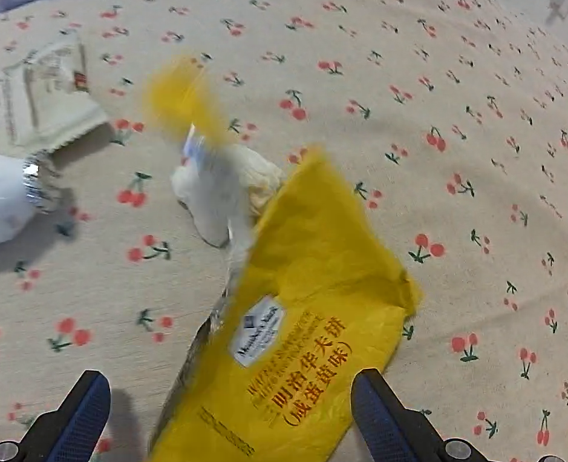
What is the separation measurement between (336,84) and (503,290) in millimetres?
135

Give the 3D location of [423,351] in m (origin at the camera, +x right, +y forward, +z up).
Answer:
(0.057, 0.136, -0.046)

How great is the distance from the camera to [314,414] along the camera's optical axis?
0.115 meters

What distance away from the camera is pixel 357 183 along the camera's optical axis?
0.543ft

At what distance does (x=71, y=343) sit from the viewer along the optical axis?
118 millimetres

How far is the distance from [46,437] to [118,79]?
179 mm

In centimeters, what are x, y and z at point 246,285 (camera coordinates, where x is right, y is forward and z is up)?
(-1.3, 12.6, -1.9)

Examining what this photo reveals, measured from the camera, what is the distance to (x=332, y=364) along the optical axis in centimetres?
12.2

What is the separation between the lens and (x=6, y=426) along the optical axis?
9.8 centimetres

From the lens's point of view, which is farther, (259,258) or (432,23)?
(432,23)

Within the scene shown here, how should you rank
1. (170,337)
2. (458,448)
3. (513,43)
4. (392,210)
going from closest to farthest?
(458,448), (170,337), (392,210), (513,43)

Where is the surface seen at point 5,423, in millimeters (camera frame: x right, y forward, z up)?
(-105, 99, -72)

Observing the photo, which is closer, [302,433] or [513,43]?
[302,433]

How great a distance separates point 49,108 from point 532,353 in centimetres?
26.4

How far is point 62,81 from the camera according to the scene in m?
0.165

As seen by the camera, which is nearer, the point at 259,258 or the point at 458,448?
the point at 458,448

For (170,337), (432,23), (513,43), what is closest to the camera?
(170,337)

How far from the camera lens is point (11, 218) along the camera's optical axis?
11.4cm

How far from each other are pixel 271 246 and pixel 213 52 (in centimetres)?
13.1

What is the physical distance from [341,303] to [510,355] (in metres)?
0.091

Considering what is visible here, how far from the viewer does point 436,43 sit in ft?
0.783

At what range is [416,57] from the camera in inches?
8.81

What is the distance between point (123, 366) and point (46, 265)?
5.5 centimetres
